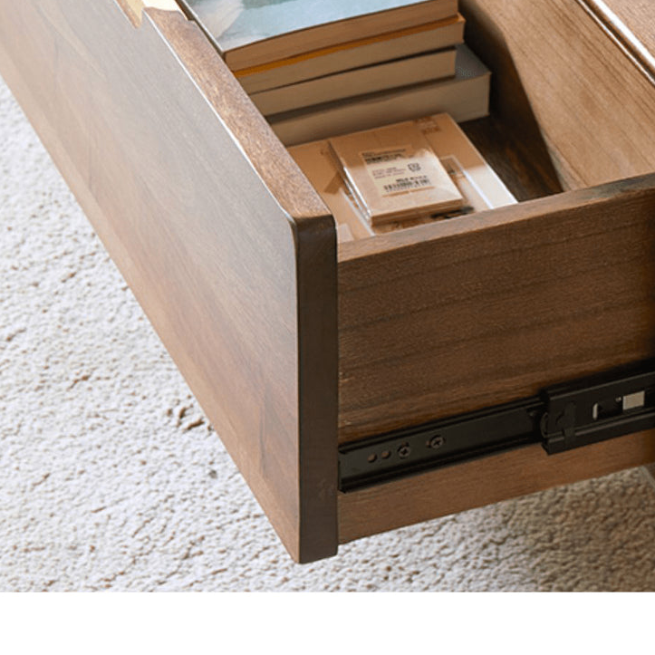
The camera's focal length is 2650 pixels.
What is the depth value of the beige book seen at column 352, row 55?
159.2 cm
